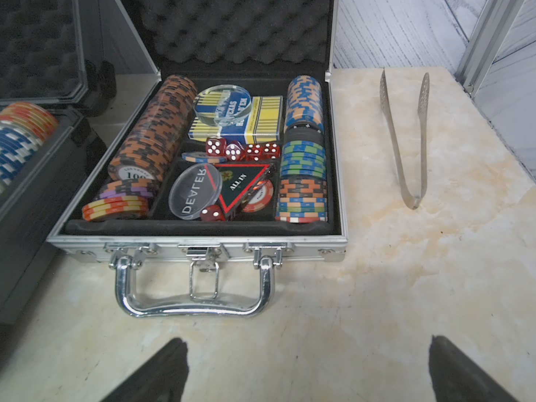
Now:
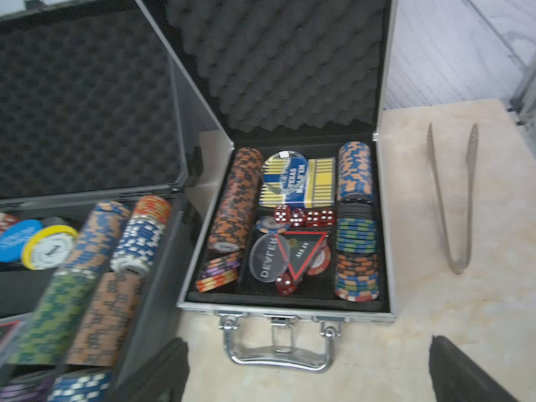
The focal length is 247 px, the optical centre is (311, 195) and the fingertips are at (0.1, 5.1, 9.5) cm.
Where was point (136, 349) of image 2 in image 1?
out of view
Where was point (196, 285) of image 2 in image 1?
[81, 212]
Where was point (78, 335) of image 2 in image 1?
out of view
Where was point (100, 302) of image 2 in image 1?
out of view
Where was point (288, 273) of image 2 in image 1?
[218, 206]
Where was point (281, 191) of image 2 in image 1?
[216, 121]
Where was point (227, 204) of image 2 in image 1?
[142, 125]
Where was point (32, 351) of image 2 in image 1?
out of view
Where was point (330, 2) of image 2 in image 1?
out of view
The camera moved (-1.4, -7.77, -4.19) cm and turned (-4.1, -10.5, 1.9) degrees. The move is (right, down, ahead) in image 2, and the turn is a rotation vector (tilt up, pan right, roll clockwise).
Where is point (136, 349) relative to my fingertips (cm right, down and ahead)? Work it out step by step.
Match in image 1: out of view, so can't triangulate
Depth ≈ 20.2 cm
Right of the camera ≈ -14.4 cm
Down from the camera ≈ 11.7 cm
Offset = (right, down, depth) - fingertips = (-14.4, 11.7, 20.2) - (0.1, 5.1, 9.5) = (-14.5, 6.6, 10.7) cm
Would closing now pinch that exact spot? no
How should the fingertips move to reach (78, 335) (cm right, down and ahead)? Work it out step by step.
Match in image 1: out of view, so can't triangulate
Depth ≈ 19.7 cm
Right of the camera ≈ -18.7 cm
Down from the camera ≈ 10.4 cm
Offset = (right, down, depth) - fingertips = (-18.7, 10.4, 19.7) - (0.1, 5.1, 9.5) = (-18.8, 5.3, 10.2) cm
Would closing now pinch that exact spot? no
